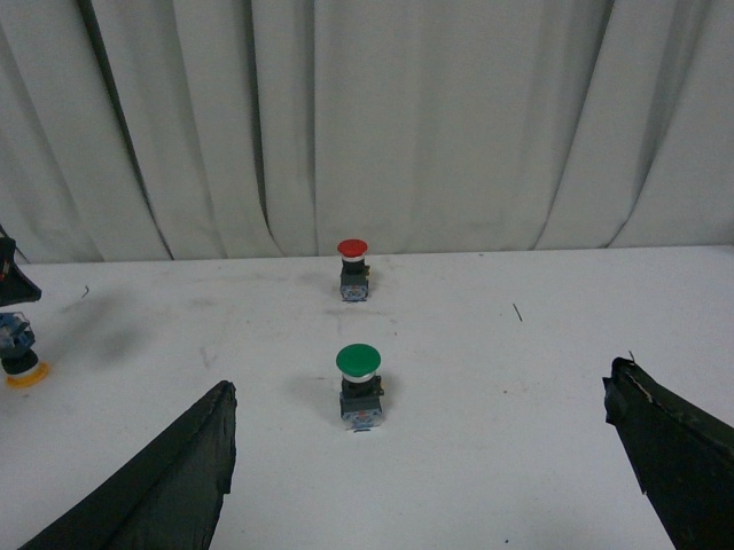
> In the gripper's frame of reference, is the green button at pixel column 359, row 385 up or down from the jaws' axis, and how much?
The gripper's vertical error to the green button at pixel column 359, row 385, expressed in its own frame, is 20.4 centimeters down.
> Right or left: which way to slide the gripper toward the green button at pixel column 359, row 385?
The green button at pixel column 359, row 385 lies to the gripper's left.
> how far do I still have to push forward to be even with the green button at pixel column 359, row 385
Along where the gripper points, the separation between its tips and the green button at pixel column 359, row 385 is 21.8 centimeters.
